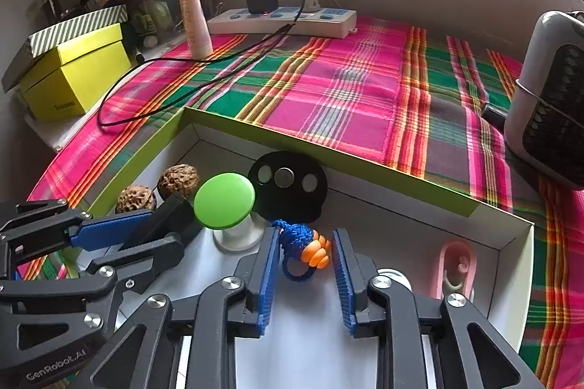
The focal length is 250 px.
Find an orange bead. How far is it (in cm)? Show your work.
Location: (315, 245)
Edges: (301, 261), (318, 241)
Span in pixels = √((318 − 301)² + (261 − 241)²) = 26 px
Real span ≈ 1.2 cm
Depth = focal length × real span / span in pixels = 250 × 1.2 / 26 = 11.5 cm
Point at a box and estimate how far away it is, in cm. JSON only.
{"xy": [398, 218], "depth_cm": 13.5}
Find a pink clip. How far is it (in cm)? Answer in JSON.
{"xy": [454, 272], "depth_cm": 9.8}
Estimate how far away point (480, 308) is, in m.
0.095
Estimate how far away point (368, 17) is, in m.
0.373
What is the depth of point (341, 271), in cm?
8.8
